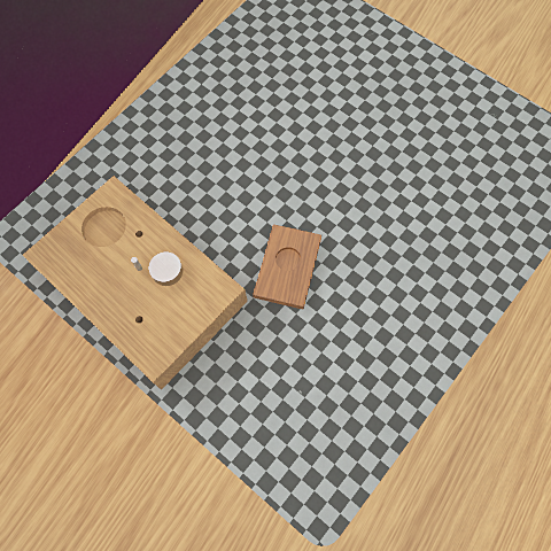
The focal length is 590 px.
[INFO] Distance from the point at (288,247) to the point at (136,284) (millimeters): 142
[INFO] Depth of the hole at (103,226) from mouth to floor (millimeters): 7
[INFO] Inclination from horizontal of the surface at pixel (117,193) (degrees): 0
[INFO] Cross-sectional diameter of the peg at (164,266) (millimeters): 28
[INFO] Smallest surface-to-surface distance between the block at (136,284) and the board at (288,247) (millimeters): 6
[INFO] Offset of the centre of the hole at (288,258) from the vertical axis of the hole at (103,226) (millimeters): 168
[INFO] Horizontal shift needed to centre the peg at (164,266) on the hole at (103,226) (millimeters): 75
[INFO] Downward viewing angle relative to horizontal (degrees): 69
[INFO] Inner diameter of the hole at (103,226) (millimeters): 40
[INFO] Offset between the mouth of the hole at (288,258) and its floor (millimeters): 4
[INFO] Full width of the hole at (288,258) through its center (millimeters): 24
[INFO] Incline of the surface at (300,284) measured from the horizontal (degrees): 0
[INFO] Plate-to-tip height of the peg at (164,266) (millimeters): 11
